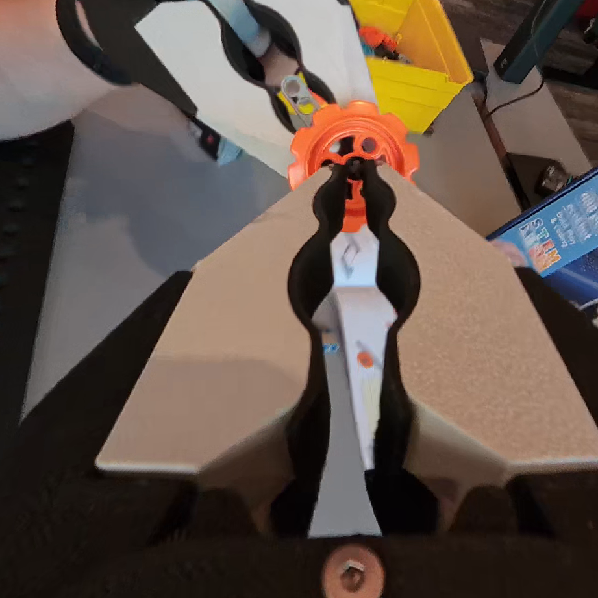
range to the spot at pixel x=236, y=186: 50.6 centimeters.
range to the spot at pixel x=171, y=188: 48.4 centimeters.
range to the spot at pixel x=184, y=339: 8.6 centimeters.
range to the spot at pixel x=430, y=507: 40.4 centimeters.
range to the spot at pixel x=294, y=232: 10.5 centimeters.
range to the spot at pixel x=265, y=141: 16.7 centimeters.
